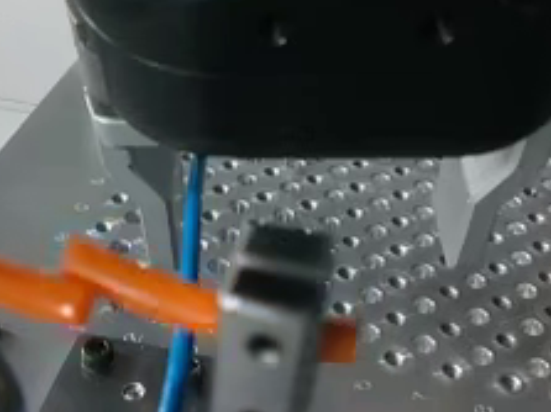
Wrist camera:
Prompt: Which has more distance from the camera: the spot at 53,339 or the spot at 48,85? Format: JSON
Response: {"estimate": "spot at 48,85"}

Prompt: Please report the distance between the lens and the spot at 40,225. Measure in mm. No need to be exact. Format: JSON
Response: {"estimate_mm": 298}

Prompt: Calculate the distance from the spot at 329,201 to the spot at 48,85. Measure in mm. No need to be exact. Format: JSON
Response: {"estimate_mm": 1335}

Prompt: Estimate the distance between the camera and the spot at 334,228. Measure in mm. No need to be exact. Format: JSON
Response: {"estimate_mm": 322}

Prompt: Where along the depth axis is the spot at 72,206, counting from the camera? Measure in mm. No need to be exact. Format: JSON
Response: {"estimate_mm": 311}

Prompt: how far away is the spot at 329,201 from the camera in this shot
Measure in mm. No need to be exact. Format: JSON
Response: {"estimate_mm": 334}

